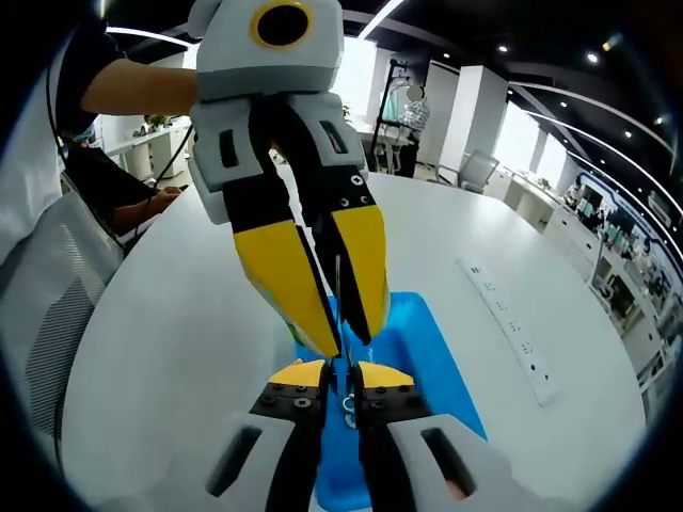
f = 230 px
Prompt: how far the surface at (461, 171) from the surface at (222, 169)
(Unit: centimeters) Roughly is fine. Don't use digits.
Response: two hundred sixty-three centimetres

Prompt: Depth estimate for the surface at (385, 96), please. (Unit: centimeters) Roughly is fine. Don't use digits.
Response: one hundred forty centimetres

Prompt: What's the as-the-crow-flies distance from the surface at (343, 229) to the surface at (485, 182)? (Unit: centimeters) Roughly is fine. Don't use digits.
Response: two hundred forty-five centimetres

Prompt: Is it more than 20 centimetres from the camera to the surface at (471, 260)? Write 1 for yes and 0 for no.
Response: 1

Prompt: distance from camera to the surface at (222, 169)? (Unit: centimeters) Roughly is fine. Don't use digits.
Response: seven centimetres

